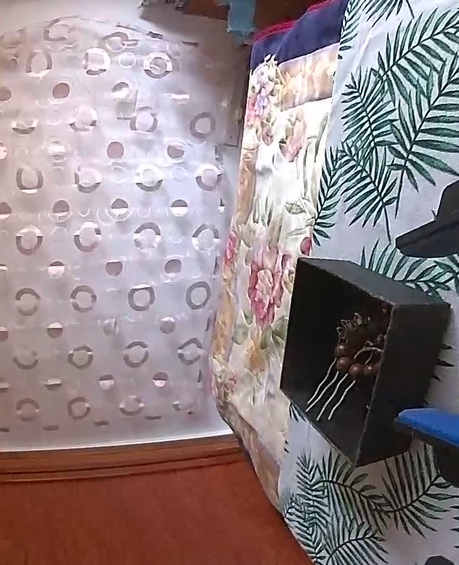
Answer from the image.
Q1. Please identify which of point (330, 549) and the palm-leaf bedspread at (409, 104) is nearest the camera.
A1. The palm-leaf bedspread at (409, 104), I think.

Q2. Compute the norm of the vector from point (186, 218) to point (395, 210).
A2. Somewhere around 191.9 centimetres.

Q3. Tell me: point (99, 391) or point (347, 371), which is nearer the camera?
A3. Point (347, 371), it seems.

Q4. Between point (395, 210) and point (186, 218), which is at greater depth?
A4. The more distant is point (186, 218).

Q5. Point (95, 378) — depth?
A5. I'd say 216.7 centimetres.

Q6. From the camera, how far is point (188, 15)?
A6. Roughly 186.5 centimetres.

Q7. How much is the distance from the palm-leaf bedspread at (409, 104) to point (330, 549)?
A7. Close to 47.1 centimetres.

